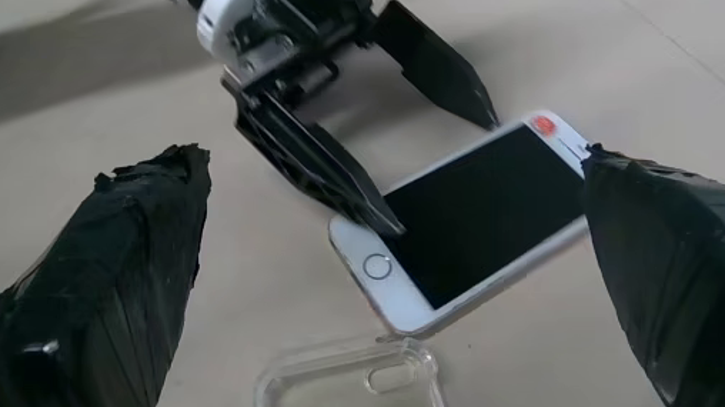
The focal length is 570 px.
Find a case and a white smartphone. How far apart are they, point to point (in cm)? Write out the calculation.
Case: pixel (346, 404), depth: about 18.2 cm
White smartphone: pixel (494, 209), depth: about 22.2 cm
Offset in the image plane: about 8.2 cm
Depth offset = 22.2 - 18.2 = 4.0 cm
Total distance = sqrt(offset in the image plane^2 + depth offset^2) = sqrt(8.2^2 + 4.0^2) = 9.1 cm
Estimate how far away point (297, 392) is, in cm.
18.4
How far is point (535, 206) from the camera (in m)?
0.223
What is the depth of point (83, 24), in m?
0.300
